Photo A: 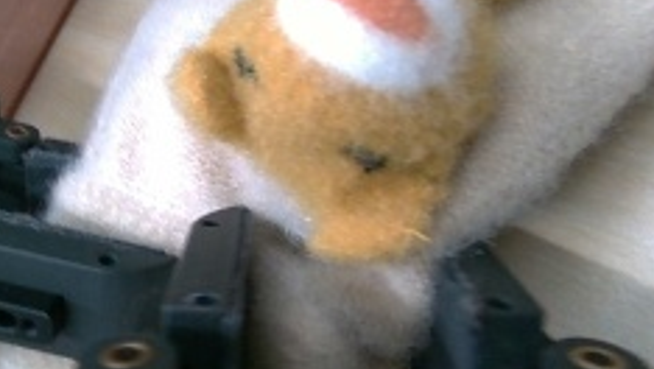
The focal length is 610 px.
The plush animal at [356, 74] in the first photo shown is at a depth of 7.1 cm.
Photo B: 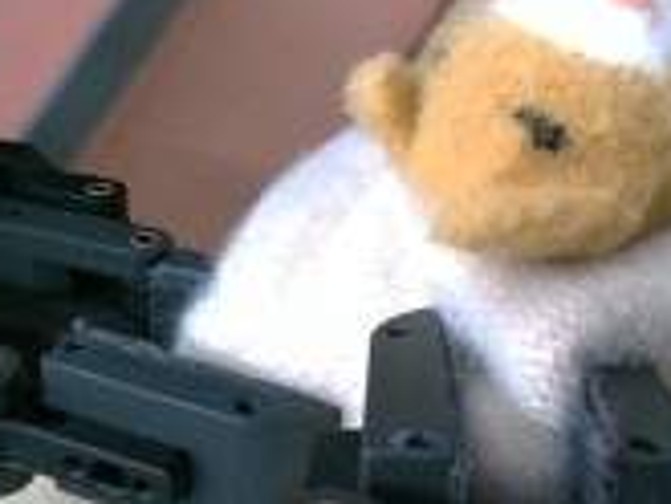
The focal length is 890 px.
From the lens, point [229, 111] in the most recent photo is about 25.4 cm away.
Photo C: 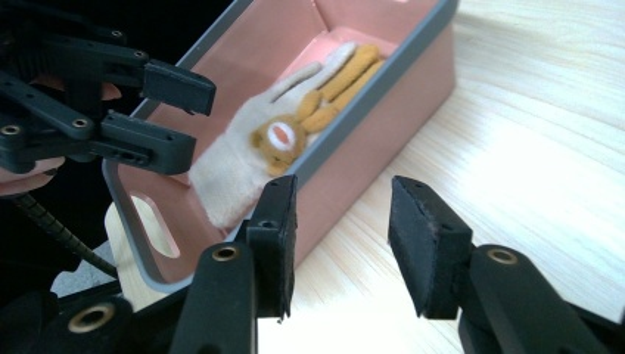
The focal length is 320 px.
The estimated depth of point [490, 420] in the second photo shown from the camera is 8.9 cm.
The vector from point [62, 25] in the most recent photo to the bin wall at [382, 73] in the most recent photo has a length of 17.9 cm.
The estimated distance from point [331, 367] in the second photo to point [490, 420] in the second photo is 2.9 cm.
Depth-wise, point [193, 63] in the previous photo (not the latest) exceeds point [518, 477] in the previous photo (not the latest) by 15.4 cm.
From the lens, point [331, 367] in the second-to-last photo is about 11.3 cm away.
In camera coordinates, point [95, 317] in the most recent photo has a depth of 6.0 cm.
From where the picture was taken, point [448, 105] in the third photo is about 24.9 cm away.
